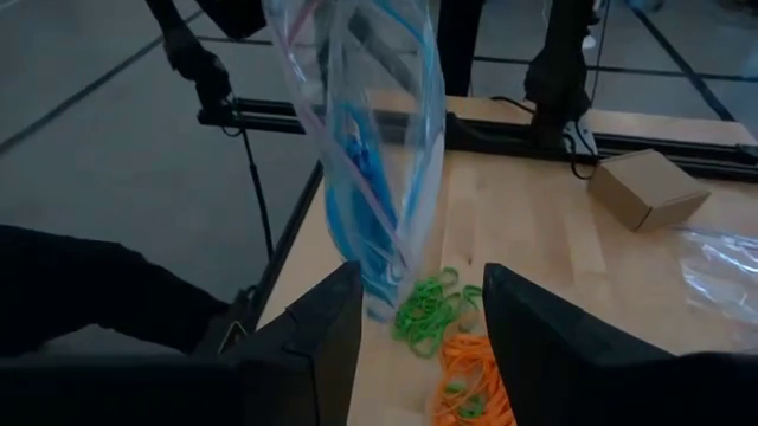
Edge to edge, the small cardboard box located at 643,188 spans 13.8 cm.
